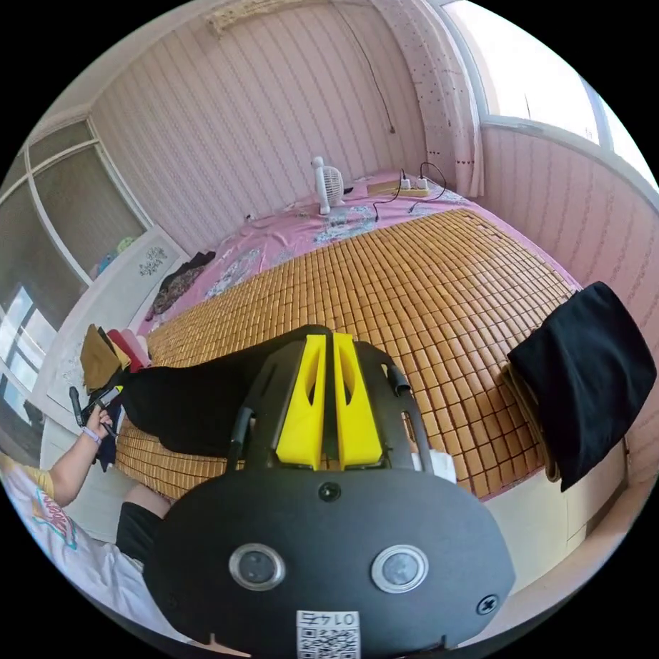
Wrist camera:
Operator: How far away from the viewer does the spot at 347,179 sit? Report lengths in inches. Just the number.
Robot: 51.2
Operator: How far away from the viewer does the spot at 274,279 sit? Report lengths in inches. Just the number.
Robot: 25.9
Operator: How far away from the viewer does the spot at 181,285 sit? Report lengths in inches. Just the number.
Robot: 40.3
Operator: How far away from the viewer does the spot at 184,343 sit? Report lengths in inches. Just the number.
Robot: 25.2
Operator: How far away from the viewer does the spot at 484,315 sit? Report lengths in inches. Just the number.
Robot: 12.3
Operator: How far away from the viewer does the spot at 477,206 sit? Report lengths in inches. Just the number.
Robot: 21.7
